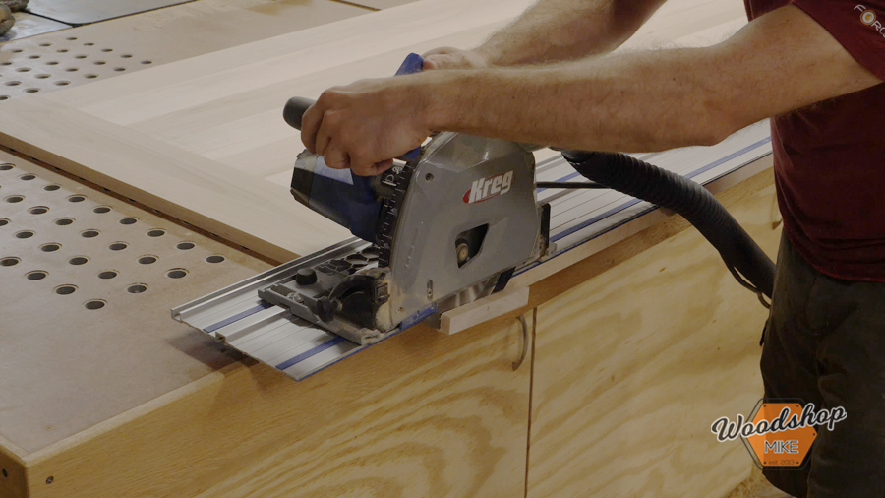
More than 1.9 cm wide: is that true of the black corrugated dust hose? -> Yes
